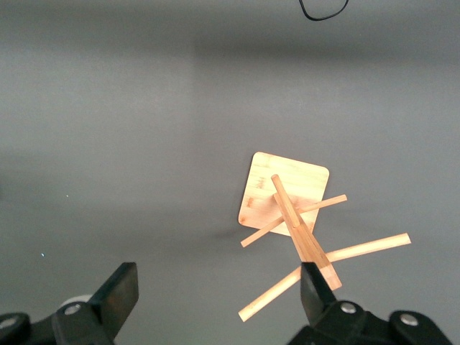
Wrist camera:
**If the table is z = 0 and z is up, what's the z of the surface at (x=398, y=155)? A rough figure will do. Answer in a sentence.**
Its height is 0.00 metres.

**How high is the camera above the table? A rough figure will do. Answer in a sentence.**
It's 0.59 metres up.

